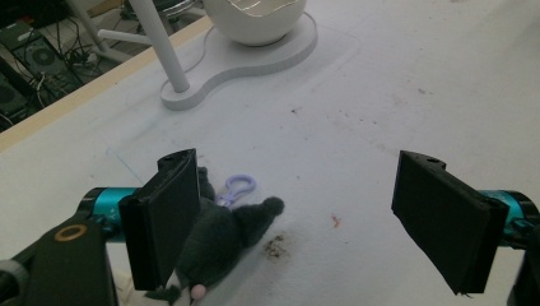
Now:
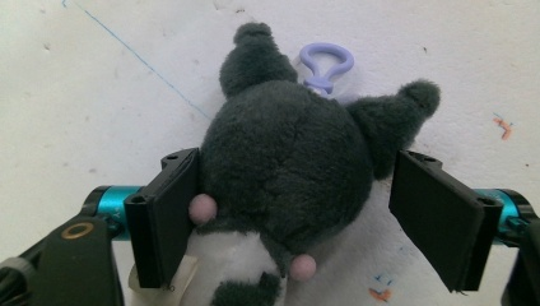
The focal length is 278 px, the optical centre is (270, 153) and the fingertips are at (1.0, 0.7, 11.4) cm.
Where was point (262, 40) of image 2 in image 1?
[201, 176]
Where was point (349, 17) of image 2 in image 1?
[260, 159]
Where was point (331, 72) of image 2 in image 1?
[238, 191]
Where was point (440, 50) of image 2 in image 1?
[306, 177]
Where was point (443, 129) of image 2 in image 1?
[302, 222]
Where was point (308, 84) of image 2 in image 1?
[222, 198]
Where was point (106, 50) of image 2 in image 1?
[124, 178]
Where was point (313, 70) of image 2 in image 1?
[229, 190]
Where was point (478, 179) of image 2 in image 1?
[319, 251]
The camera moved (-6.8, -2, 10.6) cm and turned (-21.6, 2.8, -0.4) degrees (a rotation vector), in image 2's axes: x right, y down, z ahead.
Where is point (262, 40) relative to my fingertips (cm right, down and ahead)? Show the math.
In image 1: (201, 176)
Lens distortion: small
With the camera's turn undone = (201, 176) rotated by (21.6, -2.8, 0.4) degrees = (183, 68)
Shift in x = 183 - 262 = -79 px
Pixels from centre = 183 - 270 = -87 px
Depth = (focal length * move right - pixels from centre * move ahead) / shift = (278 * (-6.8) - (-87) * 10.6) / (-79) = (-1890.4 - (-922.2)) / (-79) = -968.2 / (-79) = 12.3 cm
Right of the camera = (x - centre x) * depth / focal length = (262 - 270) * 12.3 / 278 = -0.4 cm
Down from the camera = (y - centre y) * depth / focal length = (40 - 153) * 12.3 / 278 = -5.0 cm
From the fingertips = (right, down, depth) - fingertips = (-0.4, -5.0, 12.3) - (1.0, 0.7, 11.4) = (-1.4, -5.7, 0.9) cm
If I closed now, would that point be between the fingertips? no
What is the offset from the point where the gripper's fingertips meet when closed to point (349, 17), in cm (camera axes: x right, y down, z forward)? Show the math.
In image 1: (260, 159)
Lens distortion: small
With the camera's turn undone = (260, 159) rotated by (21.6, -2.8, 0.4) degrees = (245, 50)
Shift in x = 245 - 349 = -104 px
Pixels from centre = 245 - 270 = -25 px
Depth = (focal length * move right - pixels from centre * move ahead) / shift = (278 * (-6.8) - (-25) * 10.6) / (-104) = (-1890.4 - (-265)) / (-104) = -1625.4 / (-104) = 15.6 cm
Right of the camera = (x - centre x) * depth / focal length = (349 - 270) * 15.6 / 278 = 4.4 cm
Down from the camera = (y - centre y) * depth / focal length = (17 - 153) * 15.6 / 278 = -7.6 cm
From the fingertips = (right, down, depth) - fingertips = (4.4, -7.6, 15.6) - (1.0, 0.7, 11.4) = (3.4, -8.3, 4.2) cm
If I closed now, would that point be between the fingertips? no
